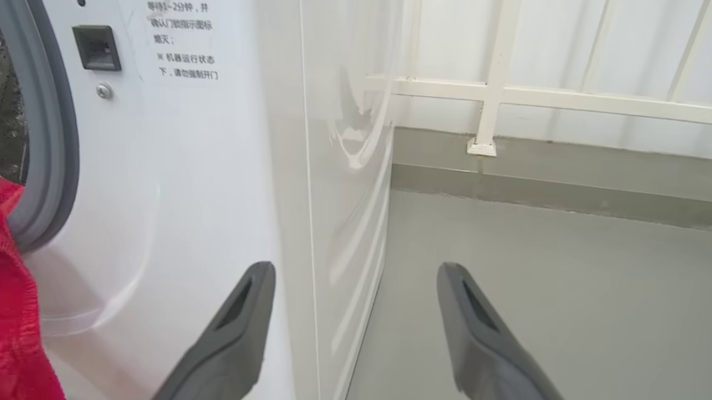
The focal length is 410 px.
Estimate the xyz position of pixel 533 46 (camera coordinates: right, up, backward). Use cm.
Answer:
(46.3, 40.1, -113.0)

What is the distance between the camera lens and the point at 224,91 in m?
0.19

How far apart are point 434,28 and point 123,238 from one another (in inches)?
41.31

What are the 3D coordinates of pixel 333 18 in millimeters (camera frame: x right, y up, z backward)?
(-16, 115, -273)

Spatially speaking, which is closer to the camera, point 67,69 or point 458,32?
point 67,69

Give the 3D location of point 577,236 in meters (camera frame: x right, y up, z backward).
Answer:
(0.502, -0.085, -0.944)

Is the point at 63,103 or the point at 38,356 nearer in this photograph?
the point at 63,103

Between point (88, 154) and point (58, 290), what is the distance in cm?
15.8

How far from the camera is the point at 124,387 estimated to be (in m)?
0.35

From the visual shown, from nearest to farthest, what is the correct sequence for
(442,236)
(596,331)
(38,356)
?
(38,356) < (596,331) < (442,236)

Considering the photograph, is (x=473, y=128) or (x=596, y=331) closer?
(x=596, y=331)

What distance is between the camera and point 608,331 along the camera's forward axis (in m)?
0.69

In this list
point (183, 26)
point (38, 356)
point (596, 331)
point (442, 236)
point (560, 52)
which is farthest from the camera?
point (560, 52)

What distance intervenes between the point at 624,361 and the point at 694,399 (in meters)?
0.10

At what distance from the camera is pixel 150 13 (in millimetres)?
183

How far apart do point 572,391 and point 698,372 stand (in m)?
0.22

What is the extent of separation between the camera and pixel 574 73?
1.13 m

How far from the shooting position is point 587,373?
611 millimetres

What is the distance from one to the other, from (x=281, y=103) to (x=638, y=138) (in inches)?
50.78

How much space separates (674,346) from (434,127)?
2.625 feet

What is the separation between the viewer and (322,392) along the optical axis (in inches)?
15.32

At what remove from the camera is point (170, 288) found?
26.8 centimetres

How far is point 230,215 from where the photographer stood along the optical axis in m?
0.23
